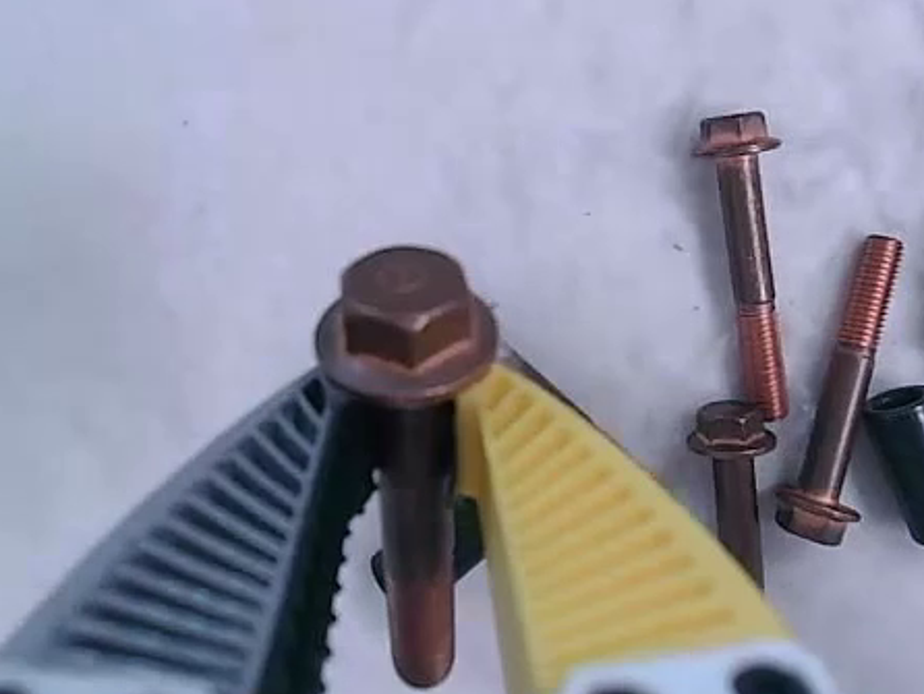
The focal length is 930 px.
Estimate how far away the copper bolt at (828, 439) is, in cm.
22.1
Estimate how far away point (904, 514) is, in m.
0.22
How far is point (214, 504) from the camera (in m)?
0.10
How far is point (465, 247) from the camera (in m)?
0.24
